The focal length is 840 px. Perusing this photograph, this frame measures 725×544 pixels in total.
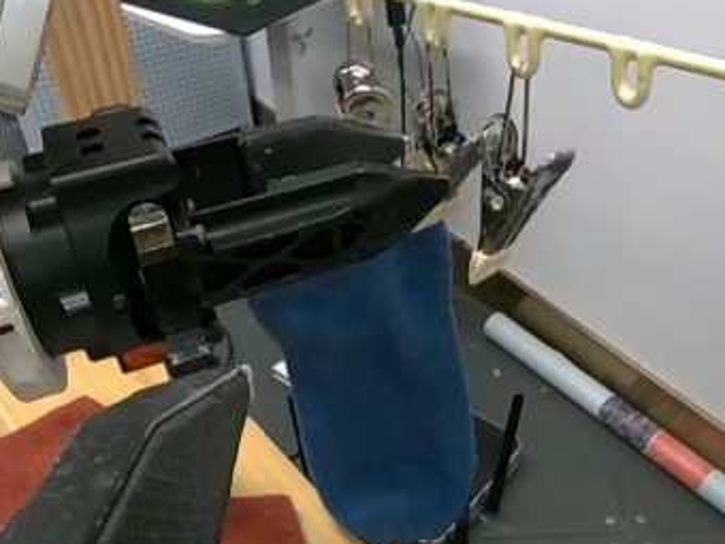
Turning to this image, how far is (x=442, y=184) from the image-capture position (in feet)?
0.69

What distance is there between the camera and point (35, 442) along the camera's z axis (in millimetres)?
440

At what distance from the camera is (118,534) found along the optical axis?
0.07 metres

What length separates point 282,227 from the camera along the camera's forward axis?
0.660ft

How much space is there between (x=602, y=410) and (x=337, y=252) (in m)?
1.15

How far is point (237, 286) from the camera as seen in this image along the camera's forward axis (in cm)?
20.7

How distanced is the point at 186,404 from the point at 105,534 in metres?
0.02

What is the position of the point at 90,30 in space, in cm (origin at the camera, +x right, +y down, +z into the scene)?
(-15.3, -13.7, 50.1)

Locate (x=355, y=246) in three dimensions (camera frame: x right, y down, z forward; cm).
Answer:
(-0.1, -0.6, 21.0)

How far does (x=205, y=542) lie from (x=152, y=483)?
17 mm

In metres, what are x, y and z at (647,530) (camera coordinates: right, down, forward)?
(0.406, 0.368, 1.142)

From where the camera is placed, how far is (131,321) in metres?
0.21

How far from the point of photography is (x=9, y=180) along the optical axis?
0.20m

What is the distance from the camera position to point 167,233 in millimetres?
194

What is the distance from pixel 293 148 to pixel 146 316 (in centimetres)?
5.9

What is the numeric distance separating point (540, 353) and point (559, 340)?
4.7 cm

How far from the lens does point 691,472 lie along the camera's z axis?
1.17 m

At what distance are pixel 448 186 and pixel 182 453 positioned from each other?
139mm
